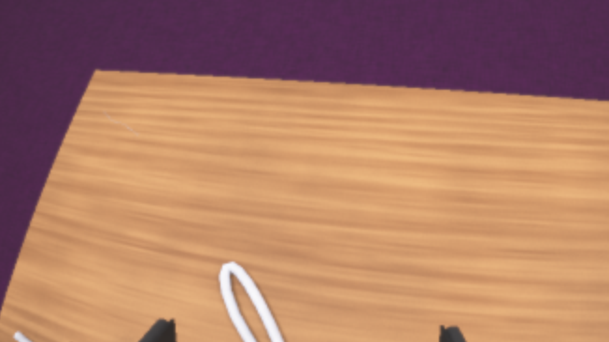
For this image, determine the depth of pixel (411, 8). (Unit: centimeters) about 131.7 centimetres
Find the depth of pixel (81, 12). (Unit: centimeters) about 160.7 centimetres
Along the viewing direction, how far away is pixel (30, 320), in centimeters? about 21.3 centimetres
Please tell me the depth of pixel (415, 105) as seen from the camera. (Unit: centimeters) about 22.2 centimetres
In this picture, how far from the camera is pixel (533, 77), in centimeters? about 114.8 centimetres
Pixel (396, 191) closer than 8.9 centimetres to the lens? no
